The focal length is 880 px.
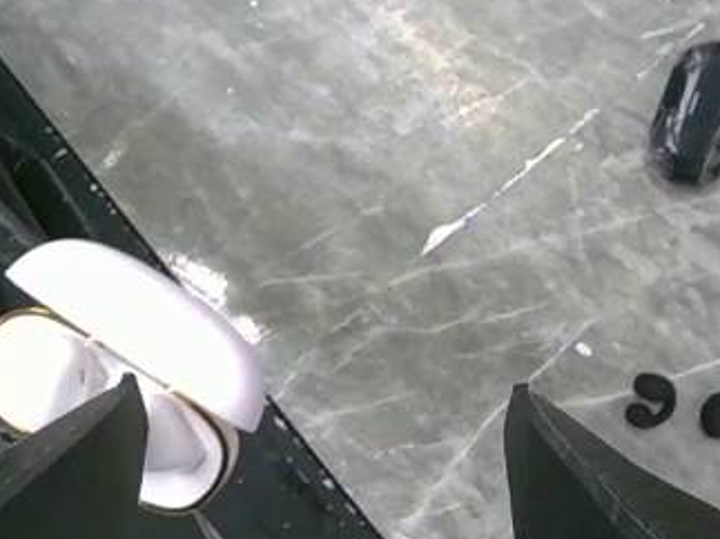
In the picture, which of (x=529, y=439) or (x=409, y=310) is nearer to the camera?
(x=529, y=439)

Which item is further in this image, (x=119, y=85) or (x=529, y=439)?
(x=119, y=85)

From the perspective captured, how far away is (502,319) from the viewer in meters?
0.425

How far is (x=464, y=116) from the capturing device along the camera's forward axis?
429 millimetres

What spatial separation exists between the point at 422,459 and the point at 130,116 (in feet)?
0.739

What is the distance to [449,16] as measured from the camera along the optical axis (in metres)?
0.431

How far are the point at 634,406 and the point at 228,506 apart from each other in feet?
0.665

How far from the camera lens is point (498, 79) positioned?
0.428m

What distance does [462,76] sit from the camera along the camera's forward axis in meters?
0.429

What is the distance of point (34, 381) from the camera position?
0.526ft

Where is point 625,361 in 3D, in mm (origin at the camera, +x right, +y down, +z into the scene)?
(127, 45, 419)

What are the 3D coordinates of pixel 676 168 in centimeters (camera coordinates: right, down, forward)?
(14.3, -4.6, 40.0)

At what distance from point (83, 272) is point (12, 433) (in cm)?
4.1

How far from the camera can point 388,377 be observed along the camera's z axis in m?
0.429

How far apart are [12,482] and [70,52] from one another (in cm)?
39.0

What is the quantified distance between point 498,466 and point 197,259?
0.180 m

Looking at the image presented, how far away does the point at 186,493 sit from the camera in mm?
165

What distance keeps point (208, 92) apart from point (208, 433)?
30.8 cm

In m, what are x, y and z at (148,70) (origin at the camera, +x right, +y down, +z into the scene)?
(-0.107, -0.100, 0.444)

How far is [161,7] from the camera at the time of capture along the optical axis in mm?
444
